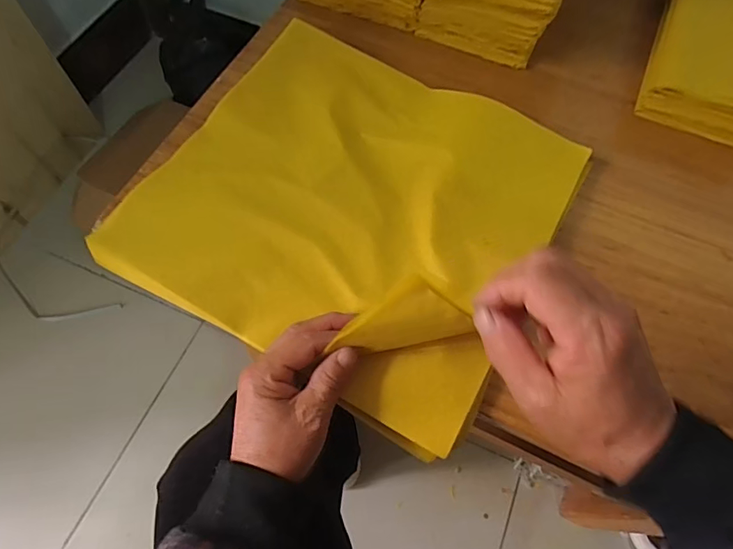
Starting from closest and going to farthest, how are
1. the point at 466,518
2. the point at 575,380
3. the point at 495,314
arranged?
1. the point at 575,380
2. the point at 495,314
3. the point at 466,518

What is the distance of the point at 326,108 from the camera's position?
42.4cm

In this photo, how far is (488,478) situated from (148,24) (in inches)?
47.53

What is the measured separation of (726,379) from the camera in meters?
0.355

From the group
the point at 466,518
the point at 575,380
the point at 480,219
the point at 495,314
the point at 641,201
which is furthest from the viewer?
the point at 466,518

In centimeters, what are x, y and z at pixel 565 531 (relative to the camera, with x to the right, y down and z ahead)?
(29.2, 37.9, 69.4)

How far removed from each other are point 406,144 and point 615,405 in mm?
273

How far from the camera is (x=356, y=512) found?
71.1 cm

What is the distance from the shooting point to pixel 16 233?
2.846 ft

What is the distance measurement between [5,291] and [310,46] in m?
0.746

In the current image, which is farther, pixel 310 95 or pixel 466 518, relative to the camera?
pixel 466 518

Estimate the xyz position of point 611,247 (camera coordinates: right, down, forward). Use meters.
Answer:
(0.204, -0.022, 0.396)

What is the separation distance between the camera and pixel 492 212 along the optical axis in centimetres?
38.5

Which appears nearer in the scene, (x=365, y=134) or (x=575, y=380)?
(x=575, y=380)

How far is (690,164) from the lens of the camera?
445 mm

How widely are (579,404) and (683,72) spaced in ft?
1.215

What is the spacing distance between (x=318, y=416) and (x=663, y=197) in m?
0.360

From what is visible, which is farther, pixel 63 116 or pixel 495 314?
pixel 63 116

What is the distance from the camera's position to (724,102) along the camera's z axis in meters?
0.421

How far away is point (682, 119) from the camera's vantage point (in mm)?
442

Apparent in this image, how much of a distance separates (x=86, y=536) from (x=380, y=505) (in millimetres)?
443

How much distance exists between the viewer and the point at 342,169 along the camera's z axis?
400mm

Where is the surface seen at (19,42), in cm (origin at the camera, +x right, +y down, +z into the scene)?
(-58.6, -39.2, 78.2)
